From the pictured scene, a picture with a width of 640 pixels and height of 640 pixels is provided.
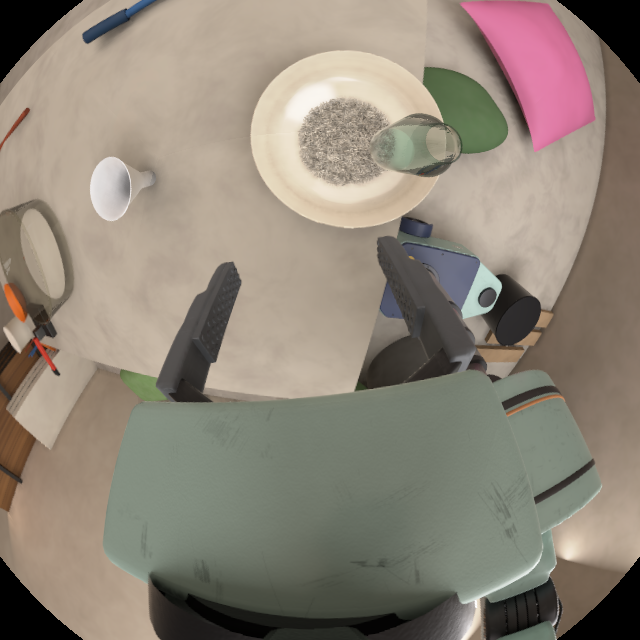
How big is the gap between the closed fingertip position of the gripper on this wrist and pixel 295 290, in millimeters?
361

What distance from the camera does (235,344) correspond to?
0.58 meters

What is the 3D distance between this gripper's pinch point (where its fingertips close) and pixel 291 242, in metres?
0.32

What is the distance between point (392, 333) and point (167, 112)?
1361 mm

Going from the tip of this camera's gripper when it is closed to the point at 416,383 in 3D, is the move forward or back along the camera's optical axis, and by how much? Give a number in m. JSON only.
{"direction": "back", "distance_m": 0.088}

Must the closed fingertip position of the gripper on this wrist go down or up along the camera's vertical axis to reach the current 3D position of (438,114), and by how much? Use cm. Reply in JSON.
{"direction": "up", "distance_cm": 25.9}

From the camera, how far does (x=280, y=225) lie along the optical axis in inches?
15.96

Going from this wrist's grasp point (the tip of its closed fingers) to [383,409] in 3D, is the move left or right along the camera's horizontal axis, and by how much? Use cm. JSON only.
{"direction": "right", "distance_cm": 1.9}

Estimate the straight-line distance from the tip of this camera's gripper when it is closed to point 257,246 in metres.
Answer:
0.34

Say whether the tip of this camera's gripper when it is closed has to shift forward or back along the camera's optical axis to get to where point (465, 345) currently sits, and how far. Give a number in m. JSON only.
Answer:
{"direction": "back", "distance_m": 0.068}

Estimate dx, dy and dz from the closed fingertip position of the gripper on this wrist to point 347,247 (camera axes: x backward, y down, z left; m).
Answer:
(-0.299, -0.101, -0.059)

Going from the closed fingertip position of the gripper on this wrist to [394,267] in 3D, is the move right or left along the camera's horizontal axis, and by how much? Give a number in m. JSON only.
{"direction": "right", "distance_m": 0.040}

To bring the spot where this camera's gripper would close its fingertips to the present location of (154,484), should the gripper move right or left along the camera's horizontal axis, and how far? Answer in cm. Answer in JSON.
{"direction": "left", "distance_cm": 2.4}

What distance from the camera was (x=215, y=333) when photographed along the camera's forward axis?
3.87 inches

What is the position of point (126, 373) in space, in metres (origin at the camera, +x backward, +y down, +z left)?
(-1.281, 0.379, 1.369)

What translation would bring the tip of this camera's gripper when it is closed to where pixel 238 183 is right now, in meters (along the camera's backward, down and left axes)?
(-0.225, -0.204, 0.134)

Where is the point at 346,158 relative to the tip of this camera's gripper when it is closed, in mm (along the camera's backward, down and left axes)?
(-191, -224, -50)

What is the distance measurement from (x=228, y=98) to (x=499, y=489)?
0.49 meters

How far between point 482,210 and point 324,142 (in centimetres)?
98.4

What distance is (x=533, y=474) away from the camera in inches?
7.00
